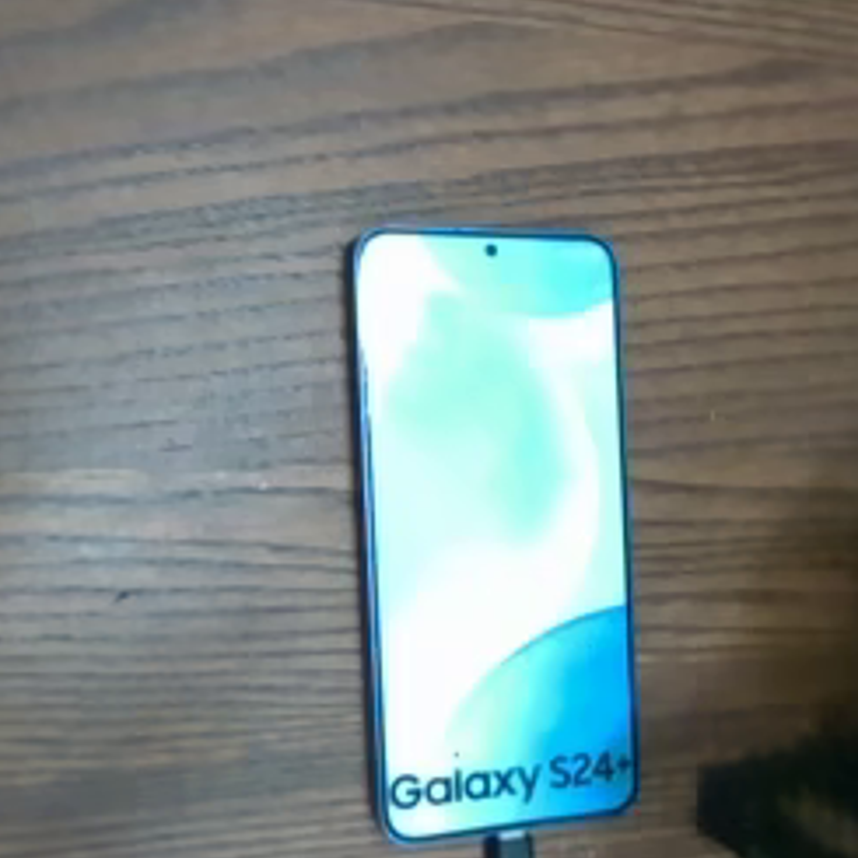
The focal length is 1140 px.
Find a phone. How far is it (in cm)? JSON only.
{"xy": [488, 390], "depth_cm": 29.7}
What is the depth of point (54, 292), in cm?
26.9
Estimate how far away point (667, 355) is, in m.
0.324
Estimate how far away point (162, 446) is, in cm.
27.8
